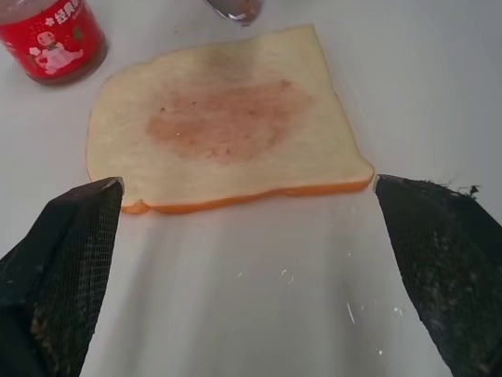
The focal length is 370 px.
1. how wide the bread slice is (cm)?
13.2
